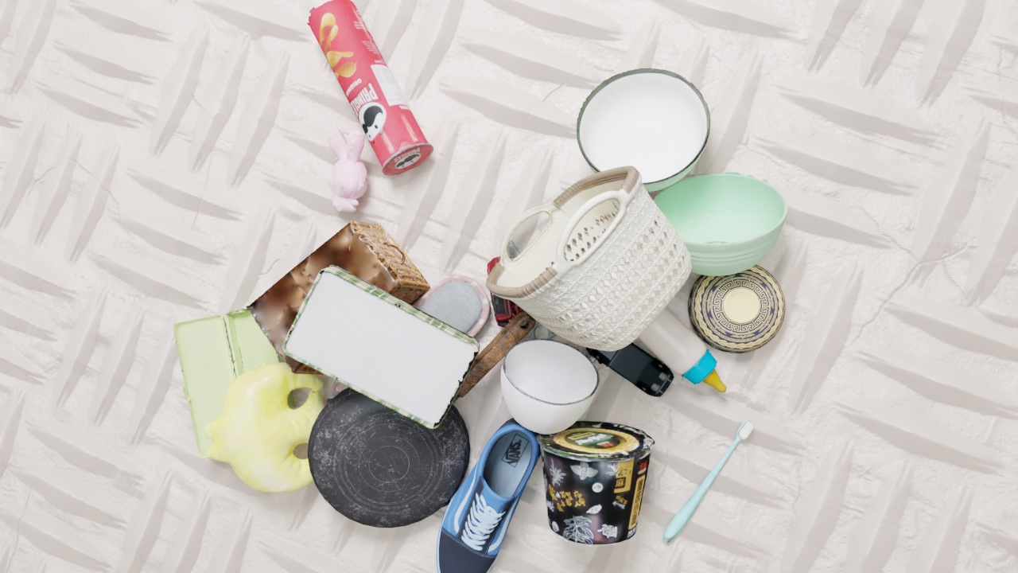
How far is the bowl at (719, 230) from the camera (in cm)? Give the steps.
Edge pixels: (657, 205), (787, 206)
Real size ≈ 15.1 cm
Size in the image = sqrt((787 - 657)^2 + (206 - 205)^2) = 130 px
Focal length ≈ 730 px
Depth = focal length * real size / size in the image = 730 * 15.1 / 130 = 84.8 cm
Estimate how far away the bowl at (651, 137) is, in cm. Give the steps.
Edge pixels: (576, 130), (710, 130)
Real size ≈ 16.0 cm
Size in the image = 710 - 576 = 134 px
Depth = focal length * real size / size in the image = 730 * 16.0 / 134 = 87.2 cm
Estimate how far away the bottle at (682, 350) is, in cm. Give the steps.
Edge pixels: (650, 323), (725, 391)
Real size ≈ 12.1 cm
Size in the image = sqrt((725 - 650)^2 + (391 - 323)^2) = 101 px
Depth = focal length * real size / size in the image = 730 * 12.1 / 101 = 87.5 cm
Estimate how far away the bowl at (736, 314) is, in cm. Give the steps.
Edge pixels: (687, 307), (785, 307)
Real size ≈ 11.5 cm
Size in the image = 785 - 687 = 98 px
Depth = focal length * real size / size in the image = 730 * 11.5 / 98 = 85.7 cm
